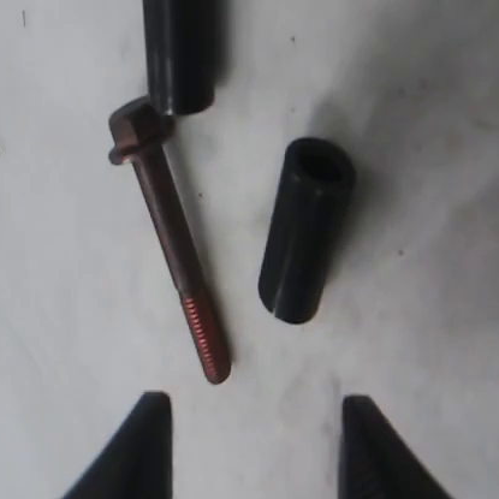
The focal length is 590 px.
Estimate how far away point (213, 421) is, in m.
0.20
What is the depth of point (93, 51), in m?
0.15
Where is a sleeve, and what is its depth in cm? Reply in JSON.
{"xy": [306, 230], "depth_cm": 12.3}
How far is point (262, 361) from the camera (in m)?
0.17
